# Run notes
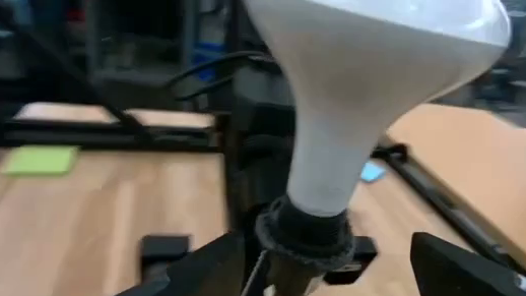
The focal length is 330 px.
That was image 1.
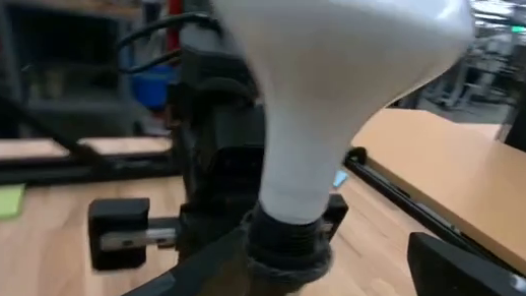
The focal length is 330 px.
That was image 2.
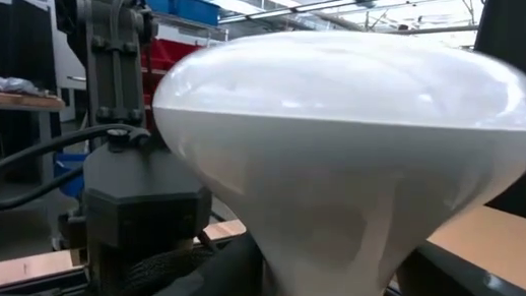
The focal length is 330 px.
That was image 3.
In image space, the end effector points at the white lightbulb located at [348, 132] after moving up.
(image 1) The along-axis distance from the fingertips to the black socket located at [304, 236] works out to 5.6 cm.
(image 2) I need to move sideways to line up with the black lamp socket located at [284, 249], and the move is 1.7 cm to the left.
